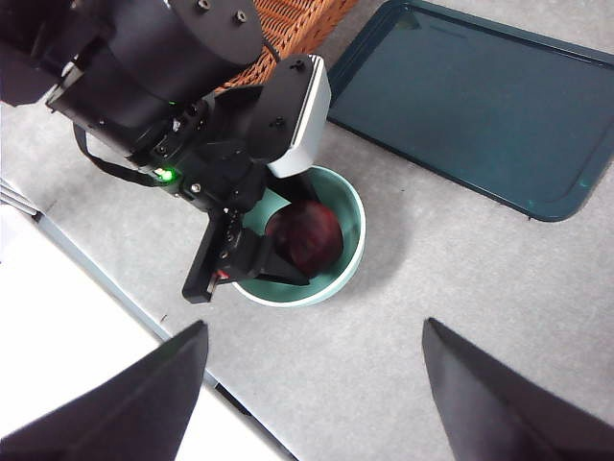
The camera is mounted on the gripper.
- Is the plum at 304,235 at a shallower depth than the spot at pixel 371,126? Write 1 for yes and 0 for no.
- 1
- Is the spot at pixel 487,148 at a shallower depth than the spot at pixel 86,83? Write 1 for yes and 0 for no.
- 0
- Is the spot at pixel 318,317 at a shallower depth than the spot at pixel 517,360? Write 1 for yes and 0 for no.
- 0
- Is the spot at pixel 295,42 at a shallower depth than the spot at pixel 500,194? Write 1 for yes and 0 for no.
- 0
